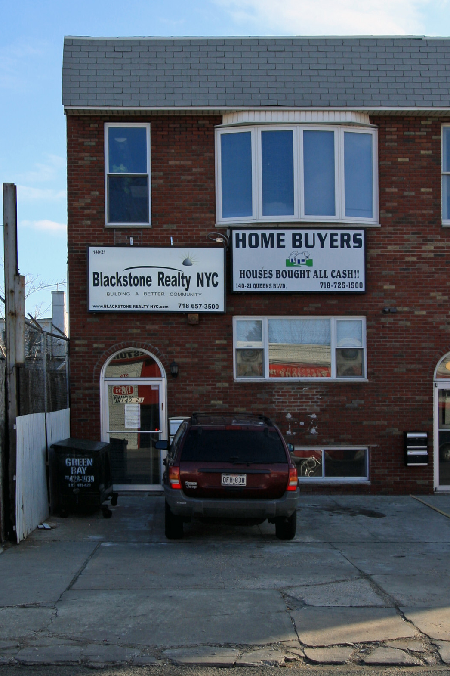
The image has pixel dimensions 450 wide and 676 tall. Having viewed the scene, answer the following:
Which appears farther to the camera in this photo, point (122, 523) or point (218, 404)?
point (218, 404)

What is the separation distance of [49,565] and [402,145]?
385 inches

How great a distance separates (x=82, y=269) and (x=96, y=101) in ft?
9.93

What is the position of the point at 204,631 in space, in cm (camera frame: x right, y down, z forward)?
(-17, 250, 632)

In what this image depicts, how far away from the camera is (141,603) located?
7091 millimetres

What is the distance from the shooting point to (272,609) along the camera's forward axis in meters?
6.91

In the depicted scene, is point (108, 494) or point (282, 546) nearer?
point (282, 546)

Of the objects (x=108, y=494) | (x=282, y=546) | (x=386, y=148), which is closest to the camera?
(x=282, y=546)

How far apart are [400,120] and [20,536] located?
32.5 feet

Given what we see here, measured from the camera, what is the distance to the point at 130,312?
1344 cm

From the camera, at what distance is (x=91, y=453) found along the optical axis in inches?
439

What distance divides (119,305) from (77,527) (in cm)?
427

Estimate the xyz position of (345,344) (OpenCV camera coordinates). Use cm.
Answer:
(226, 12, 1377)

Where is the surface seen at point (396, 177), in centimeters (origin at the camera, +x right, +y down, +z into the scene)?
(323, -302, 1382)

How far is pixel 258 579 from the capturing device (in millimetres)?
7923

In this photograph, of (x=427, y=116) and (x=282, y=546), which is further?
(x=427, y=116)

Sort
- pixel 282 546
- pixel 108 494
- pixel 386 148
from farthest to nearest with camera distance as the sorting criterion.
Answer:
pixel 386 148, pixel 108 494, pixel 282 546

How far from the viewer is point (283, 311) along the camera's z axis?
13.7 metres

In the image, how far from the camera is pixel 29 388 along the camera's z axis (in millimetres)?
10532

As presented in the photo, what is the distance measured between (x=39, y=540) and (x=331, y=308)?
265 inches

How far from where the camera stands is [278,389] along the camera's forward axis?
44.5 feet

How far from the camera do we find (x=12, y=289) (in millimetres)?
9602

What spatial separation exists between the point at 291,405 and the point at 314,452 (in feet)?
3.17
